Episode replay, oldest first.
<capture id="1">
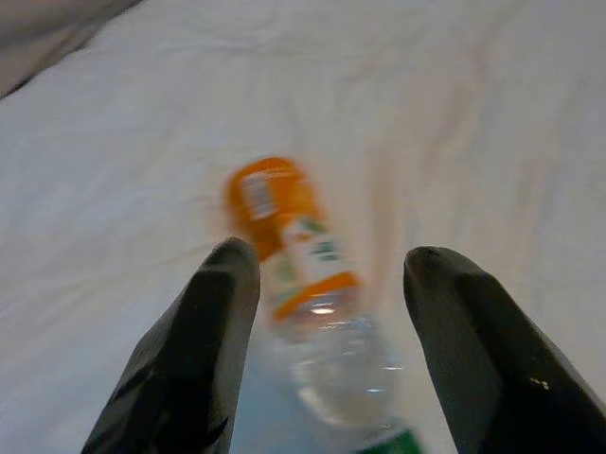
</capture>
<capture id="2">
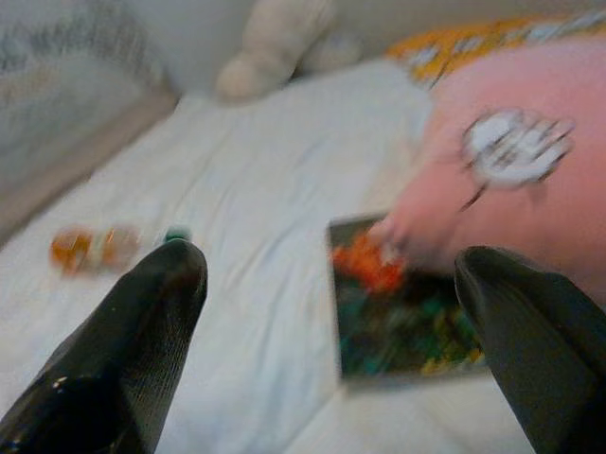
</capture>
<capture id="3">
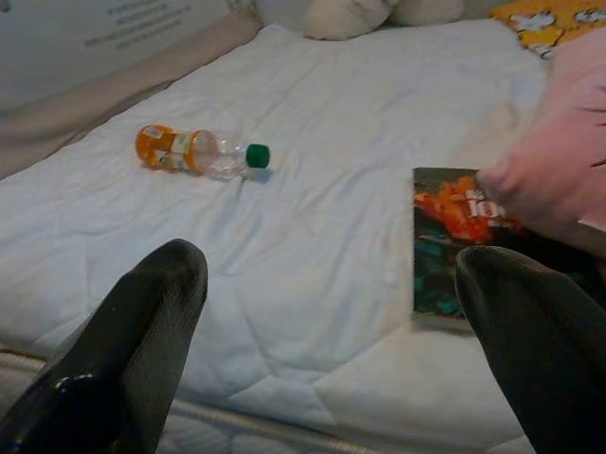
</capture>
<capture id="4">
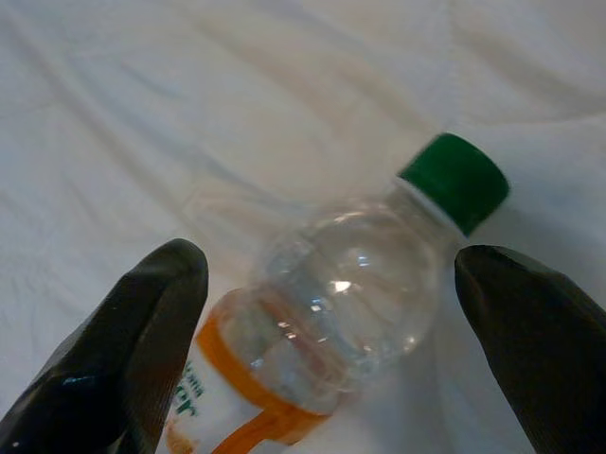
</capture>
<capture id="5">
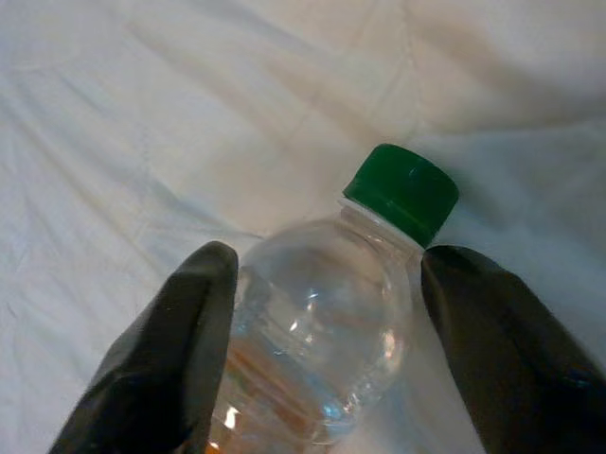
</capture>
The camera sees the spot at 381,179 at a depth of 4 inches.
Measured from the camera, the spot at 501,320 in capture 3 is 3 inches away.
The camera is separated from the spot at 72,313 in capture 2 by 17 inches.
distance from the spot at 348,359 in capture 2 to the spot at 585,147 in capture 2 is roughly 9 inches
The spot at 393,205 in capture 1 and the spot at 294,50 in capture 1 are 6 inches apart.
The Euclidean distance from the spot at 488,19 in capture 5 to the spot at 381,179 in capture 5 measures 2 inches.
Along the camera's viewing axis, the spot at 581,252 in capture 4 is 4 inches out.
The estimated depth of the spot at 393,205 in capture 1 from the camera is 10 inches.
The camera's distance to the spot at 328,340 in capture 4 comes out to 5 inches.
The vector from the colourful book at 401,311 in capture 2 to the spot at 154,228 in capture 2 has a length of 16 inches.
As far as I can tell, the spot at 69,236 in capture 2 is 20 inches from the camera.
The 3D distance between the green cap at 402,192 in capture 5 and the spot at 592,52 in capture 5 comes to 2 inches.
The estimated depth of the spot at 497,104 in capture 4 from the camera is 5 inches.
